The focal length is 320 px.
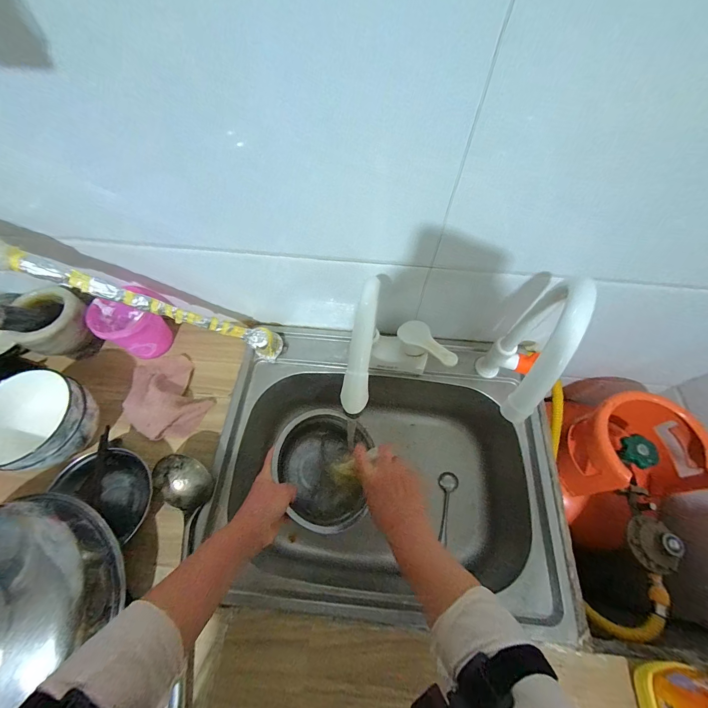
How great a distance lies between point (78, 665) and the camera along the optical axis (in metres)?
0.25

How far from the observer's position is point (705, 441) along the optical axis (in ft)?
1.77

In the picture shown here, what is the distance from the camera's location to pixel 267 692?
38.4 centimetres

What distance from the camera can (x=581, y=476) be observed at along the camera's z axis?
59.6 cm

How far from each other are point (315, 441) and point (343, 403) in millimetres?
213

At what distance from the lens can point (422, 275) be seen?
0.47m

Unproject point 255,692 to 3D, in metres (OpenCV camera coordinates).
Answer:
(-0.117, 0.401, 0.384)

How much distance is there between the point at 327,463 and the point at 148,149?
0.64 m

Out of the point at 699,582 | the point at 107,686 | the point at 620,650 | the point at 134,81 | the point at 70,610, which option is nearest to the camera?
the point at 107,686

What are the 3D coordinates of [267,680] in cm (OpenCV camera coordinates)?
(-10.4, 39.1, 38.9)

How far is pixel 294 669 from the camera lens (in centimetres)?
39.4

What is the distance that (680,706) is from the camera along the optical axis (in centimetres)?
32.9

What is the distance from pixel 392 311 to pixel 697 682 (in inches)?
21.24

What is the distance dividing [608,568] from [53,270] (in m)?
0.94

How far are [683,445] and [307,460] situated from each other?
2.149 feet

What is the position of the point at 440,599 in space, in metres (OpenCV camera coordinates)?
(0.087, 0.247, 0.325)

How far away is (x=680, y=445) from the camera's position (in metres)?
0.57

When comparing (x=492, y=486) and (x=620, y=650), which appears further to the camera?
(x=492, y=486)

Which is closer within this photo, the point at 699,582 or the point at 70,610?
the point at 70,610

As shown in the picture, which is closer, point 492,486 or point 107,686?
point 107,686

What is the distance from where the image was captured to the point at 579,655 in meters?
0.40

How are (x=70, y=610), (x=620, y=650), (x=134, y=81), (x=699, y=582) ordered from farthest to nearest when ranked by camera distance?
(x=699, y=582)
(x=134, y=81)
(x=620, y=650)
(x=70, y=610)

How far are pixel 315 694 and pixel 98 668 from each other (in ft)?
0.85
